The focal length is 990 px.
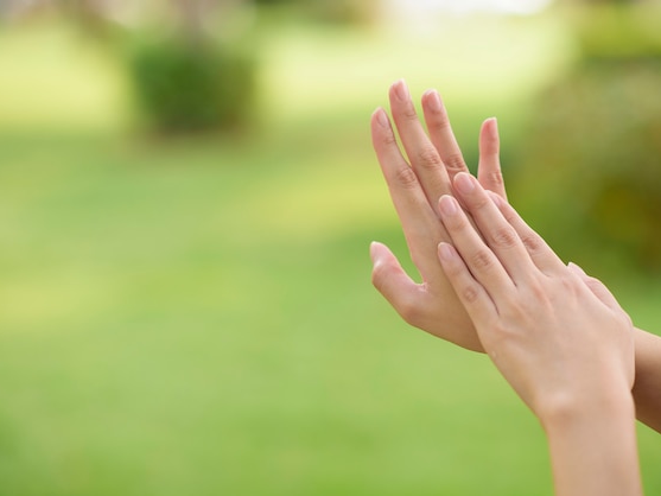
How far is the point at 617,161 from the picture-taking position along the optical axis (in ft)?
14.9

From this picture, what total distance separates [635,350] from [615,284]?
3363mm

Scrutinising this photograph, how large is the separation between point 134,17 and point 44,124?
21.9ft

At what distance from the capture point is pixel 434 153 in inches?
55.0

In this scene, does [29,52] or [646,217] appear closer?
[646,217]

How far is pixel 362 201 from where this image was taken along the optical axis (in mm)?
6364

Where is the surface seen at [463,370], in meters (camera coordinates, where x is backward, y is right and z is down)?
(-3.92, 0.53, 0.49)

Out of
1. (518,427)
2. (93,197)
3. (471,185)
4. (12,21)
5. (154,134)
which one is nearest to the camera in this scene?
(471,185)

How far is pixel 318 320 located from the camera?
446 centimetres

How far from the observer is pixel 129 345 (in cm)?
421

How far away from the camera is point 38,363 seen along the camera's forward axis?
4.03 m

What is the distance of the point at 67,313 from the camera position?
4.60 meters

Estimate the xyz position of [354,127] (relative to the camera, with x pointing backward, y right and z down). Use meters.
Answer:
(-8.91, 0.21, -1.08)

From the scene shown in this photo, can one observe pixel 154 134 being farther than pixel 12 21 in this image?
No

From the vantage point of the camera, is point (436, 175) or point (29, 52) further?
point (29, 52)

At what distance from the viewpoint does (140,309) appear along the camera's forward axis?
4.62 meters

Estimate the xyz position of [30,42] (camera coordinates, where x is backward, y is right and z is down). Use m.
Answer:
(-14.85, -4.50, -3.09)

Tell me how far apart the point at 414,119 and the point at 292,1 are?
1823 cm

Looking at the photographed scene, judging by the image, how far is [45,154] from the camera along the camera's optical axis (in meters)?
7.97

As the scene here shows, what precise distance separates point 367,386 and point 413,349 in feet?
1.41

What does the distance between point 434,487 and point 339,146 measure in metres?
5.29

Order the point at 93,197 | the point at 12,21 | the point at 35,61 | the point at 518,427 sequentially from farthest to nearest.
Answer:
the point at 12,21, the point at 35,61, the point at 93,197, the point at 518,427

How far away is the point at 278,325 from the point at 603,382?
10.8 feet
